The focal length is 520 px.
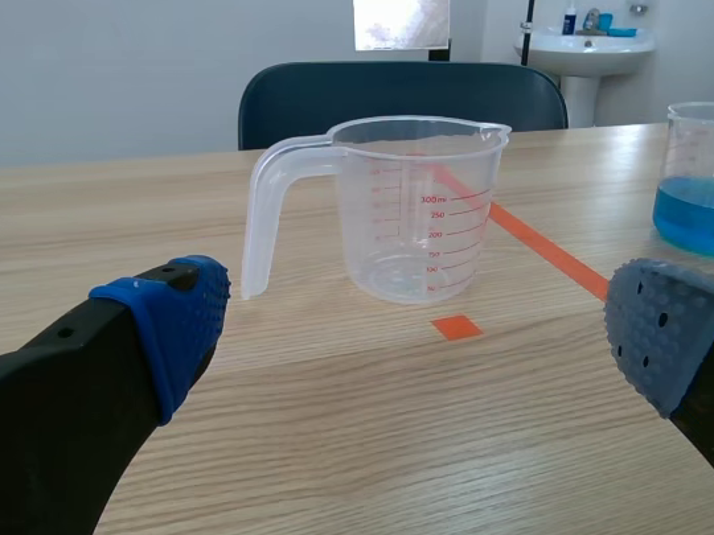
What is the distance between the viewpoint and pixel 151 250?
36.0cm

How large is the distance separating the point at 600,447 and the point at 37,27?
106.5 centimetres

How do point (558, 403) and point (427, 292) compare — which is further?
point (427, 292)

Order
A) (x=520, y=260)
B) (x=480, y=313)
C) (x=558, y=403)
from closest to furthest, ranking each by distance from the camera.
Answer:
(x=558, y=403) → (x=480, y=313) → (x=520, y=260)

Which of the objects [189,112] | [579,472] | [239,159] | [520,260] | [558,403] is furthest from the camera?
[189,112]

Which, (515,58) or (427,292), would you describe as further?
(515,58)

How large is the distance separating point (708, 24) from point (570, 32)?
0.628 meters

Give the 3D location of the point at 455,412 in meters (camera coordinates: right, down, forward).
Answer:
(0.041, 0.061, 0.214)

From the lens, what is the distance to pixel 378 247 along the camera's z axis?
0.899 feet

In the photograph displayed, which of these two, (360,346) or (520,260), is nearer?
(360,346)

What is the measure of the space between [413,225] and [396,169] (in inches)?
1.29

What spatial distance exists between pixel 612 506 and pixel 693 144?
258 mm

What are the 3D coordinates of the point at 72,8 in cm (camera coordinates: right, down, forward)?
(-49.5, -45.1, 92.4)

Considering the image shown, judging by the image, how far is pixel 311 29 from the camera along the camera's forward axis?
122.2 cm

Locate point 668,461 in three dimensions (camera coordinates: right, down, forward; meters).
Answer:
(0.117, 0.073, 0.189)

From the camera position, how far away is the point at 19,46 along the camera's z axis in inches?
35.26

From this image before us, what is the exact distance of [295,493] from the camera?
0.179m

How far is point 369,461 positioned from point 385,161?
0.130 meters

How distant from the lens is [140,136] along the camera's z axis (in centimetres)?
107.9

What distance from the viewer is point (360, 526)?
0.547ft

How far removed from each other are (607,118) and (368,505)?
2784 millimetres

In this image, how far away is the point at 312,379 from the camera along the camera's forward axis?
23.5 cm

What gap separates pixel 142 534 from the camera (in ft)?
0.542
